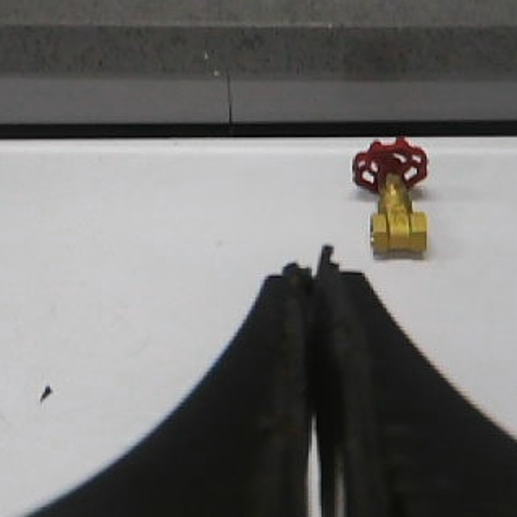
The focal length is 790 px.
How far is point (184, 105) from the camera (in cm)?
59.3
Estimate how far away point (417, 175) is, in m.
0.54
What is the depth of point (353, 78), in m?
0.57
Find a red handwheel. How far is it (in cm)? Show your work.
Pixel: (399, 159)
Opposite edges: (353, 168), (427, 160)
Span in the image = sqrt((427 - 353)^2 + (168 - 160)^2) = 74 px
Actual span: about 5.0 cm
Distance from the camera = focal length * actual span / span in the image = 790 * 5.0 / 74 = 53.4 cm
